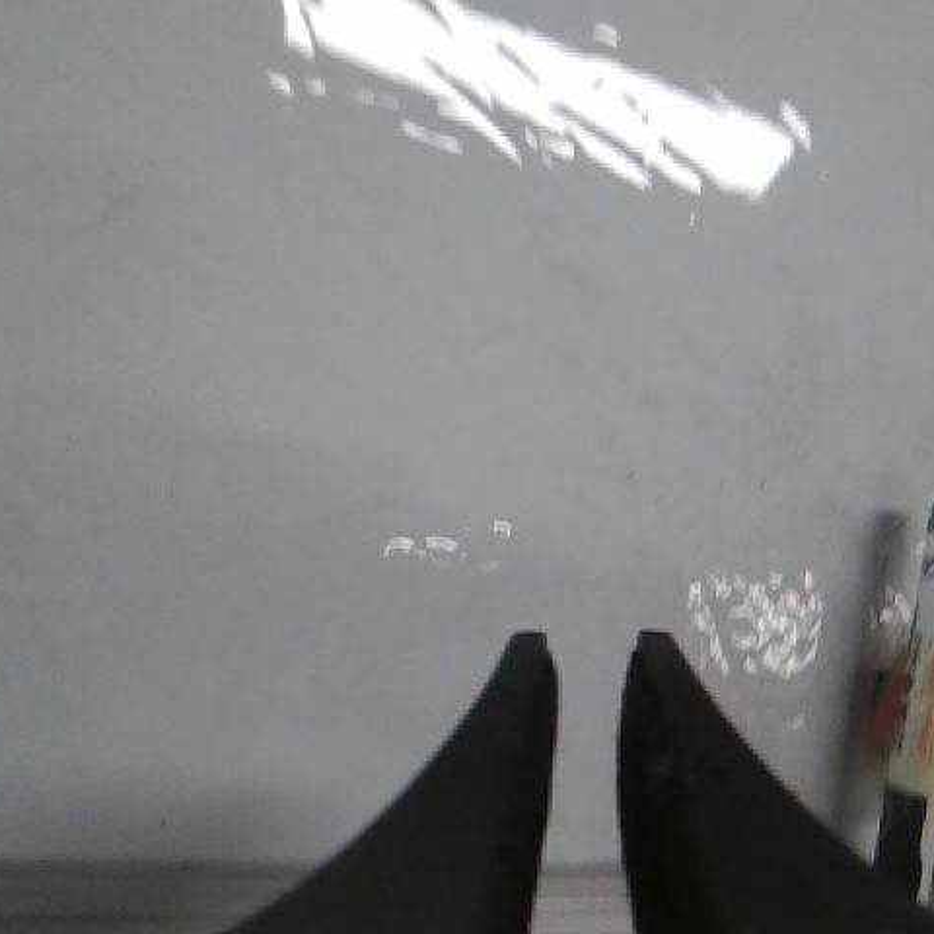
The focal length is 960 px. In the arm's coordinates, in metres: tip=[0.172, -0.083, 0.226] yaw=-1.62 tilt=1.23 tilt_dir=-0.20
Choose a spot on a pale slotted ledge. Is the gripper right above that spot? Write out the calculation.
Pale slotted ledge: at (39, 899)
Going straight down, the gripper lands at: (593, 700)
Offset right in the picture ≈ -0.057 m
Offset up in the picture ≈ 0.017 m, after correcting for the viewing angle (in raw pixels, the point is below the landing spot)
Picture right, in the arm's axes = (cos(yaw), sin(yaw)) = (cos(-1.62), sin(-1.62)) = (-0.049, -0.999)
Picture up, in the arm's axes = (-sin(yaw), cos(yaw)) = (0.999, -0.049)
Move = offset right × picture right + offset up × picture up = -0.057 × (-0.049, -0.999) + 0.017 × (0.999, -0.049) = (0.020, 0.056) m
Target = tip + move = (0.172, -0.083) + (0.020, 0.056) = (0.192, -0.027) m
Distance to move = √(0.020² + 0.056²) = 0.059 m
Lined up (within 0.02 m)? 0.059 ≥ 0.02, so no
